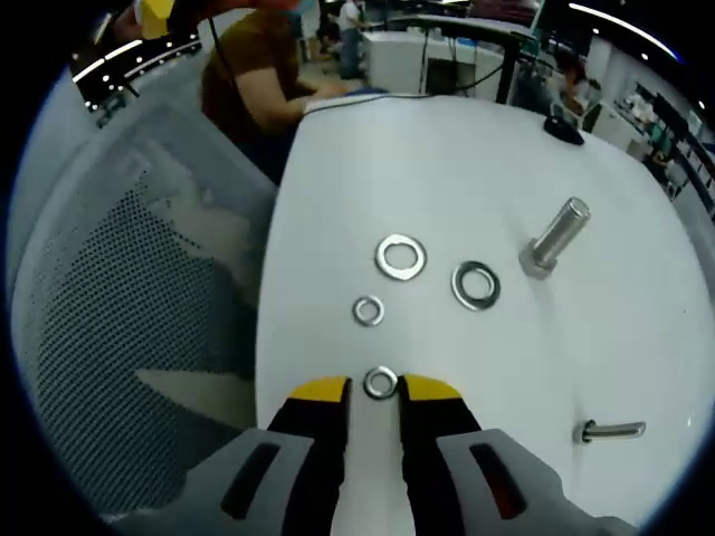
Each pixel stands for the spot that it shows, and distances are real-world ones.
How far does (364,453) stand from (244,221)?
0.630ft

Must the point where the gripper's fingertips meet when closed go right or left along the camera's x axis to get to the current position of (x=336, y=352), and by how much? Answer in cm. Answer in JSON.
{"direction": "left", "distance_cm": 2.0}

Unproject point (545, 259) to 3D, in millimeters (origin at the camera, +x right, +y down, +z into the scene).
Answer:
(125, -9, 130)

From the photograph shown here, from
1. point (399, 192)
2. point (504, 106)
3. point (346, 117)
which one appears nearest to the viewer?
point (399, 192)

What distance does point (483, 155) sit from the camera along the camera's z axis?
21.6 cm

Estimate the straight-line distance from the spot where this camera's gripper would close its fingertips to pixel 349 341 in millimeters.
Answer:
27

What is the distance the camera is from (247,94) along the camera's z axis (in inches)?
13.69

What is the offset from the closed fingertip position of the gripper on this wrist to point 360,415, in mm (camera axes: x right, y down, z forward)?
(-7, 15, -15)

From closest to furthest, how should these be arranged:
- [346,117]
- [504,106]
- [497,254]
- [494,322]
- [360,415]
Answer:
[360,415], [494,322], [497,254], [346,117], [504,106]

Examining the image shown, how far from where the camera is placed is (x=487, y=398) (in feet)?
0.355

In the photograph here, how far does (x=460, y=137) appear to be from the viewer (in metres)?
0.235

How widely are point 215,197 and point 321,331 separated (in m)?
0.134

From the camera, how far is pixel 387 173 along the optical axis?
202mm

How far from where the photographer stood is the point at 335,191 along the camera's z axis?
194 mm

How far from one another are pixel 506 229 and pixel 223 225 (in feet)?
0.742

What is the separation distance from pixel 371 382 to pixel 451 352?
0.049 metres

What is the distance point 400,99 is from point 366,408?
1.313ft

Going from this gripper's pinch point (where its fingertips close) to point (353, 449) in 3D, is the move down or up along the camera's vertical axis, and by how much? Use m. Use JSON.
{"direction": "down", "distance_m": 0.033}

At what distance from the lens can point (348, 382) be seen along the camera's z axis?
0.098m

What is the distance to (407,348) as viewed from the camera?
12.7 centimetres

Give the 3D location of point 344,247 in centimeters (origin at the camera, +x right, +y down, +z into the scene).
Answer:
(-1.4, -1.8, 16.4)

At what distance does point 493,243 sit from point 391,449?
0.153 meters

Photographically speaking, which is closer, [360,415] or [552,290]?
[360,415]

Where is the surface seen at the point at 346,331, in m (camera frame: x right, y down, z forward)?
(-0.011, 0.034, 0.135)

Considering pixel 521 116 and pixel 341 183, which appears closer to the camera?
pixel 341 183

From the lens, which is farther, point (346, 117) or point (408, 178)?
point (346, 117)

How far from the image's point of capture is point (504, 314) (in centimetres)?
13.2
